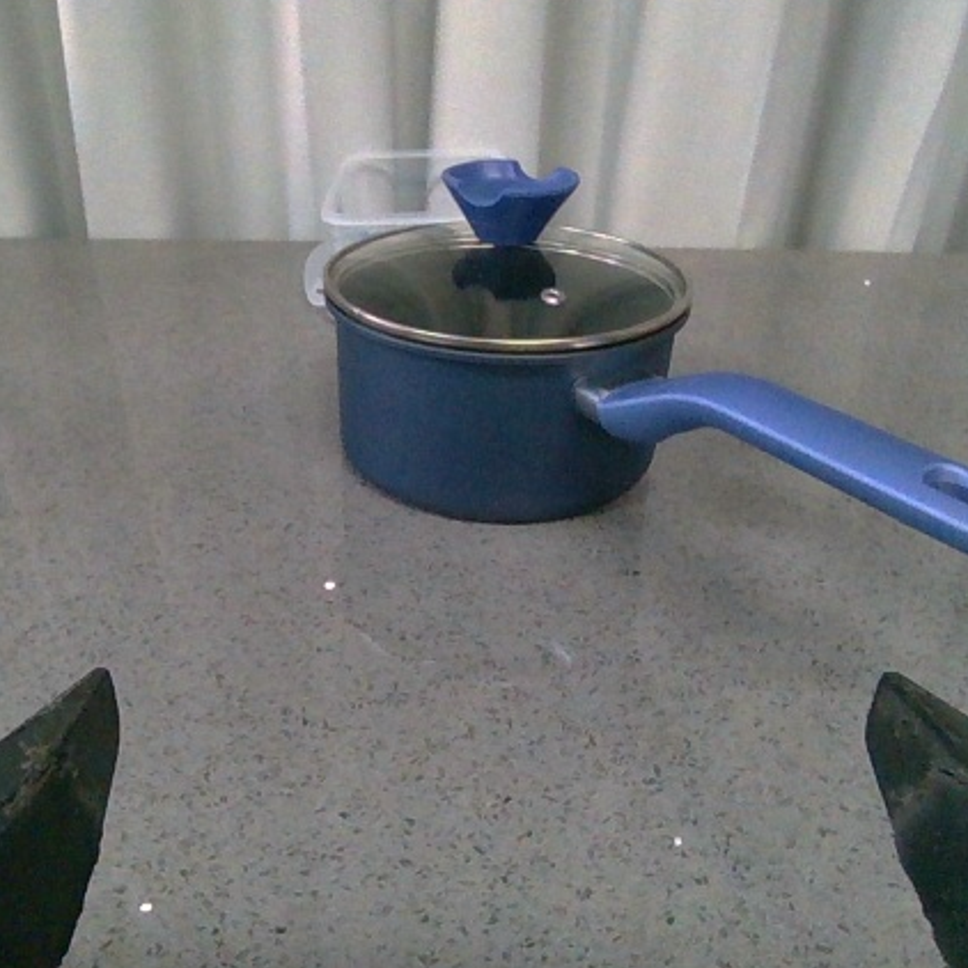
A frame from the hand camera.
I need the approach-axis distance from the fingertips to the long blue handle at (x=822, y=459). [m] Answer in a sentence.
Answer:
The approach-axis offset between the TCP and the long blue handle at (x=822, y=459) is 0.168 m.
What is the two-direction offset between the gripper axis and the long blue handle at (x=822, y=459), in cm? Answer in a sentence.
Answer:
The alignment correction needed for the long blue handle at (x=822, y=459) in the gripper's frame is 11.9 cm to the right and 6.0 cm down.
